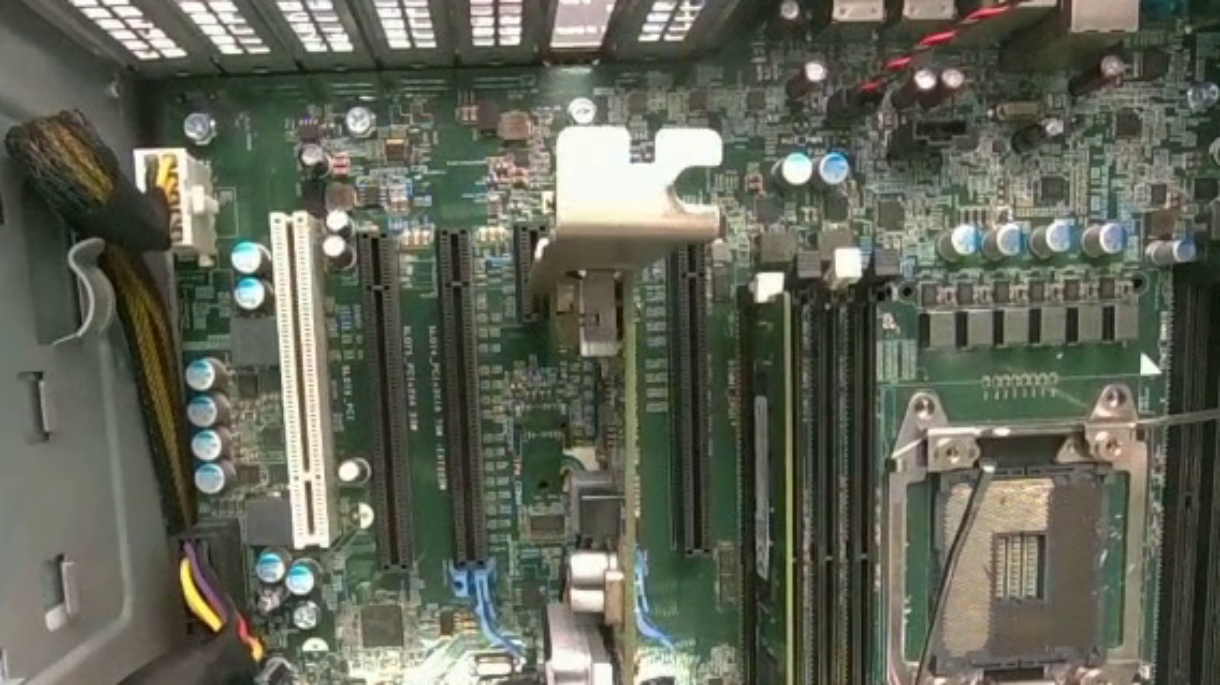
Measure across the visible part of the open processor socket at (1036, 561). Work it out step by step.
True span ≈ 7.7 cm
Edges: (888, 564), (1143, 560)
Span in pixels = √((1143 − 888)² + (564 − 560)²) = 255 px
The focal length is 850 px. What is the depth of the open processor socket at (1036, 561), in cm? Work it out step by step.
Distance from the camera = focal length × true span ÷ span in pixels = 850 × 7.7 ÷ 255 = 25.7 cm
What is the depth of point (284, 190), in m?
0.222
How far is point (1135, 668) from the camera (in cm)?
24.7
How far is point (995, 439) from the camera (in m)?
0.237
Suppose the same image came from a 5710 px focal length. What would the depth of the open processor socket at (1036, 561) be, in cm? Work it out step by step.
Distance from the camera = focal length × true span ÷ span in pixels = 5710 × 7.7 ÷ 255 = 172.4 cm
